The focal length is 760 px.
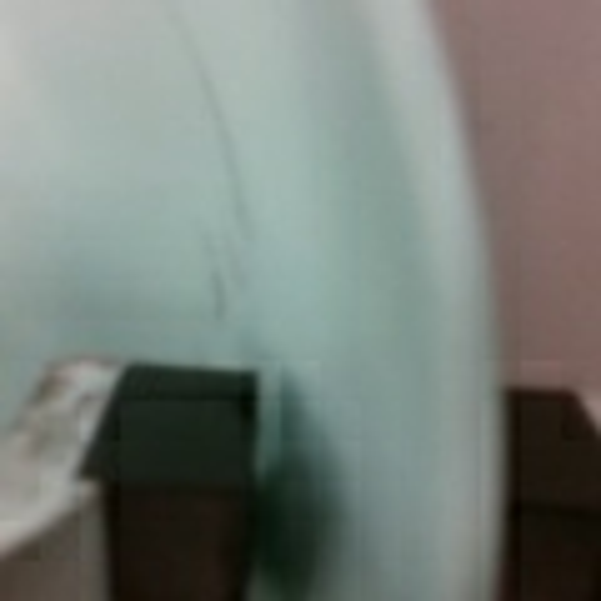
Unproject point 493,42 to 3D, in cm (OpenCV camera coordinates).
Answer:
(1.8, -3.0, 8.2)

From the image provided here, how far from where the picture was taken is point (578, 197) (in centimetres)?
8.5

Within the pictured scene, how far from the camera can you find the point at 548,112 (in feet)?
0.273

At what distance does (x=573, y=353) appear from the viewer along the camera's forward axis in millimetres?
89

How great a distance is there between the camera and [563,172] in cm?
8.5

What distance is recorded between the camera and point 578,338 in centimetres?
8.9

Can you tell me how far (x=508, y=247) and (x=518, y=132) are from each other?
13 millimetres

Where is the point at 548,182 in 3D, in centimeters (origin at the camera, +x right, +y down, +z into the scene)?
(2.5, -1.6, 8.5)

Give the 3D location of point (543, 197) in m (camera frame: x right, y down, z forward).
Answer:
(0.024, -0.014, 0.085)

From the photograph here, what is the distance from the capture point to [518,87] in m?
0.083

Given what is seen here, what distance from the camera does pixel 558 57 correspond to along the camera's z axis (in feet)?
0.269

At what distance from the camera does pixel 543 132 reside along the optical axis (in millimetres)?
84

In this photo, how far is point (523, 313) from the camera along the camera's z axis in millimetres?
88
